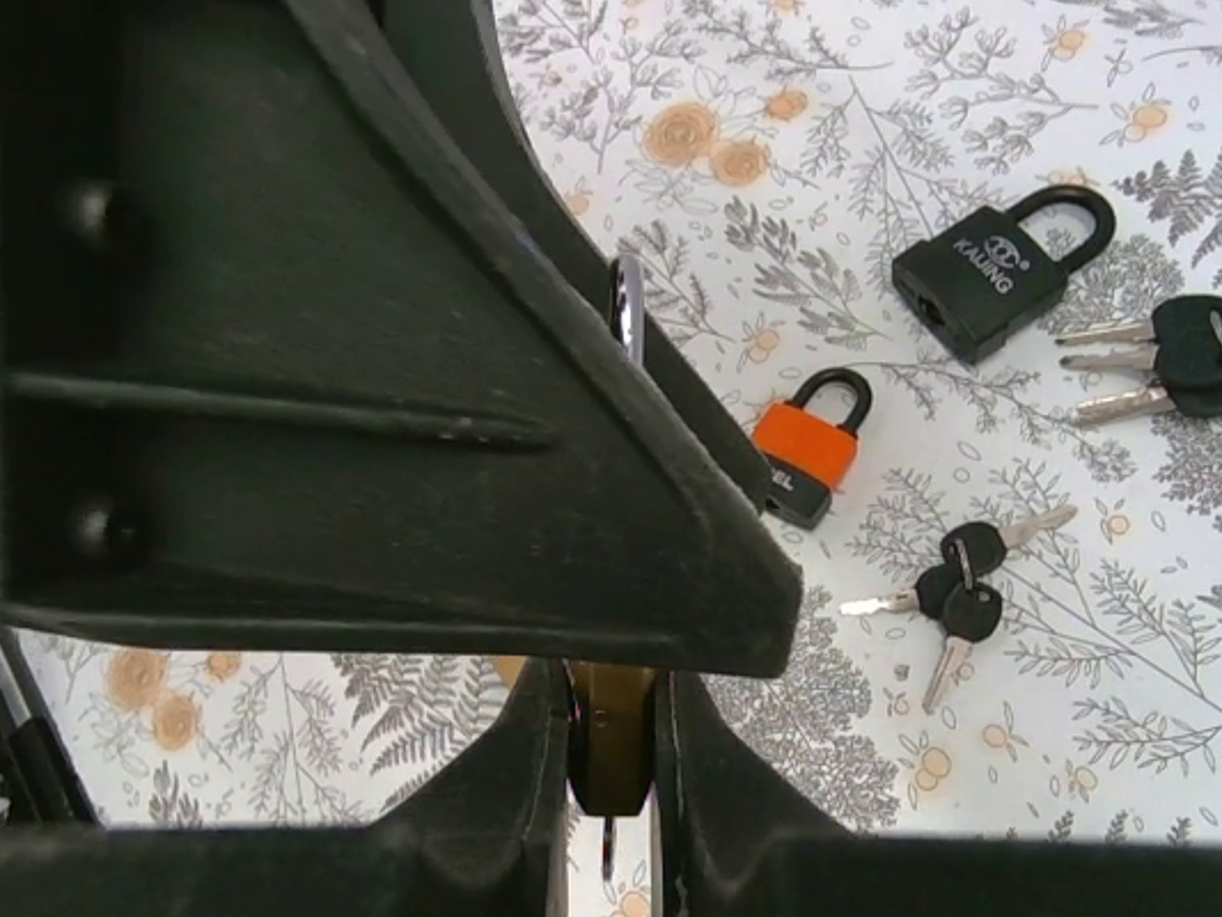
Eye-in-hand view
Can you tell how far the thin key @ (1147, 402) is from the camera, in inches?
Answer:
The camera is 14.0 in from the thin key @ (1147, 402).
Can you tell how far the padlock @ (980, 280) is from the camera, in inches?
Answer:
The camera is 14.5 in from the padlock @ (980, 280).
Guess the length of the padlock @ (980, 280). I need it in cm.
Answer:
Estimated 9.1 cm.
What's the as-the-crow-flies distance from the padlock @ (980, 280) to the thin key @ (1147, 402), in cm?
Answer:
Around 8.2 cm.
